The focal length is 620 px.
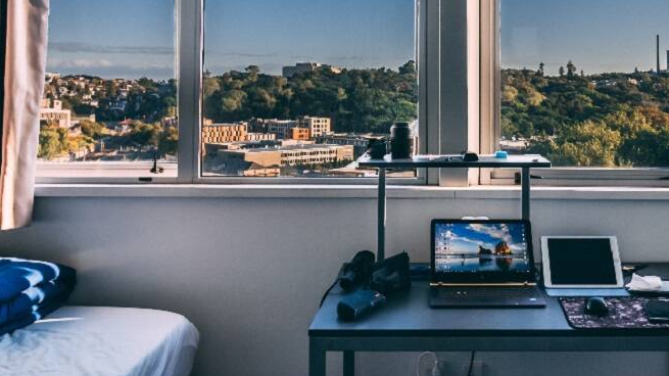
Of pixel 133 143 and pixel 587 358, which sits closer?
pixel 587 358

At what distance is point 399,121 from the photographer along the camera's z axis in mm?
2431

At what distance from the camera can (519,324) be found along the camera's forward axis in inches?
65.7

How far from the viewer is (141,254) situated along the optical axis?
2623 millimetres

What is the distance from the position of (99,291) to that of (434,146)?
54.3 inches

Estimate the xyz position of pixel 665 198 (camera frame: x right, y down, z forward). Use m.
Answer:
(1.24, 0.05, 2.16)

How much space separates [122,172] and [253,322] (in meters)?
0.82

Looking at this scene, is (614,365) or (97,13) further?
(97,13)

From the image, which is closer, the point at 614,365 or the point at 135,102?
the point at 614,365

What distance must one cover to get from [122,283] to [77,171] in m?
0.51

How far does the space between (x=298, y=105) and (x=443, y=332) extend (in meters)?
1.27

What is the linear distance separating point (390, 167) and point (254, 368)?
956 mm

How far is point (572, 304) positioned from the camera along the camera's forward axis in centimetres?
181

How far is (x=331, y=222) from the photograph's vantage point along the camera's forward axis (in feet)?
8.06

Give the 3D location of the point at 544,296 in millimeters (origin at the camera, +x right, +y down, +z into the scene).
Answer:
(665, 342, 1921)

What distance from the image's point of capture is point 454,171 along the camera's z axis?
2.38 m

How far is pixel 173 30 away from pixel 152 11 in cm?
12

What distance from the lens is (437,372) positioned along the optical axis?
2.38 metres

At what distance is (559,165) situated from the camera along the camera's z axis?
238 cm

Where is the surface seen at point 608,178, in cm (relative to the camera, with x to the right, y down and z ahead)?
(109, -3, 233)

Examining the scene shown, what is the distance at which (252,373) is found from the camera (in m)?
2.57
